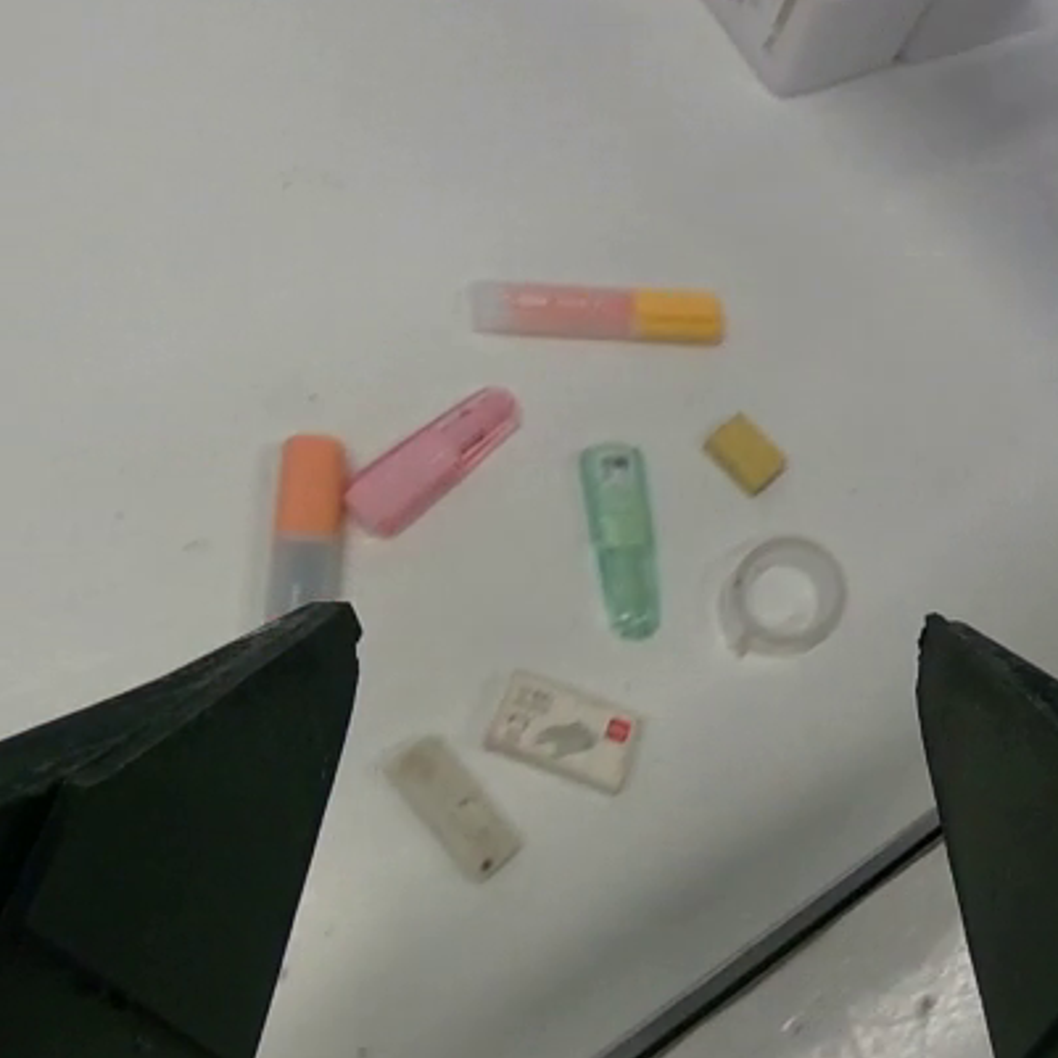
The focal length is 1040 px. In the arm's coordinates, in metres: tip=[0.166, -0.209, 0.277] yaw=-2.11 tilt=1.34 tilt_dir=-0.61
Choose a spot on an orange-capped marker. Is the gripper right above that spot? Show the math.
Orange-capped marker: at (307, 523)
Going straight down, the gripper lands at: (442, 858)
Gap right in the picture ≈ -0.065 m
Gap up in the picture ≈ 0.118 m
Picture right, in the arm's axes = (cos(yaw), sin(yaw)) = (cos(-2.11), sin(-2.11)) = (-0.513, -0.858)
Picture up, in the arm's axes = (-sin(yaw), cos(yaw)) = (0.858, -0.513)
Move = gap right × picture right + gap up × picture up = -0.065 × (-0.513, -0.858) + 0.118 × (0.858, -0.513) = (0.135, -0.005) m
Target = tip + move = (0.166, -0.209) + (0.135, -0.005) = (0.301, -0.214) m
Length of the move = √(0.135² + (-0.005)²) = 0.135 m
Lined up (within 0.02 m)? 0.135 ≥ 0.02, so no
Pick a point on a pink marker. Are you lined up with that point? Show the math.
Pink marker: at (434, 460)
Going straight down, the gripper lands at: (442, 858)
Gap right in the picture ≈ -0.021 m
Gap up in the picture ≈ 0.153 m
Picture right, in the arm's axes = (cos(yaw), sin(yaw)) = (cos(-2.11), sin(-2.11)) = (-0.513, -0.858)
Picture up, in the arm's axes = (-sin(yaw), cos(yaw)) = (0.858, -0.513)
Move = gap right × picture right + gap up × picture up = -0.021 × (-0.513, -0.858) + 0.153 × (0.858, -0.513) = (0.142, -0.060) m
Target = tip + move = (0.166, -0.209) + (0.142, -0.060) = (0.308, -0.269) m
Length of the move = √(0.142² + (-0.060)²) = 0.154 m
Lined up (within 0.02 m)? 0.154 ≥ 0.02, so no
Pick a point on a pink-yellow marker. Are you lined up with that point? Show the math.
Pink-yellow marker: at (597, 312)
Going straight down, the gripper lands at: (442, 858)
Gap right in the picture ≈ 0.044 m
Gap up in the picture ≈ 0.238 m
Picture right, in the arm's axes = (cos(yaw), sin(yaw)) = (cos(-2.11), sin(-2.11)) = (-0.513, -0.858)
Picture up, in the arm's axes = (-sin(yaw), cos(yaw)) = (0.858, -0.513)
Move = gap right × picture right + gap up × picture up = 0.044 × (-0.513, -0.858) + 0.238 × (0.858, -0.513) = (0.182, -0.160) m
Target = tip + move = (0.166, -0.209) + (0.182, -0.160) = (0.348, -0.369) m
Length of the move = √(0.182² + (-0.160)²) = 0.242 m
Lined up (within 0.02 m)? 0.242 ≥ 0.02, so no
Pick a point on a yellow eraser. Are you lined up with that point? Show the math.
Yellow eraser: at (747, 452)
Going straight down, the gripper lands at: (442, 858)
Gap right in the picture ≈ 0.116 m
Gap up in the picture ≈ 0.179 m
Picture right, in the arm's axes = (cos(yaw), sin(yaw)) = (cos(-2.11), sin(-2.11)) = (-0.513, -0.858)
Picture up, in the arm's axes = (-sin(yaw), cos(yaw)) = (0.858, -0.513)
Move = gap right × picture right + gap up × picture up = 0.116 × (-0.513, -0.858) + 0.179 × (0.858, -0.513) = (0.094, -0.191) m
Target = tip + move = (0.166, -0.209) + (0.094, -0.191) = (0.260, -0.400) m
Length of the move = √(0.094² + (-0.191)²) = 0.213 m
Lined up (within 0.02 m)? 0.213 ≥ 0.02, so no
